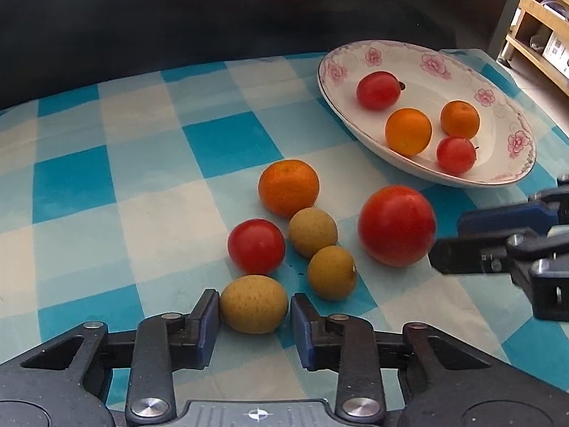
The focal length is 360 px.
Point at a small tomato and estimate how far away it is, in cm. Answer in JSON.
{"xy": [256, 246], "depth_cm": 16.3}
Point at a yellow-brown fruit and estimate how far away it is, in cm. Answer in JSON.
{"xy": [254, 303], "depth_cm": 14.0}
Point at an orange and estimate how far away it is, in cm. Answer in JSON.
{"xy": [288, 188], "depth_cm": 18.4}
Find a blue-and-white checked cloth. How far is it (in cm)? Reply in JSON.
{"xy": [77, 192], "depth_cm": 19.8}
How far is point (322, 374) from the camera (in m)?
0.148
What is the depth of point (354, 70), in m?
0.272
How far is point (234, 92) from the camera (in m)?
0.268
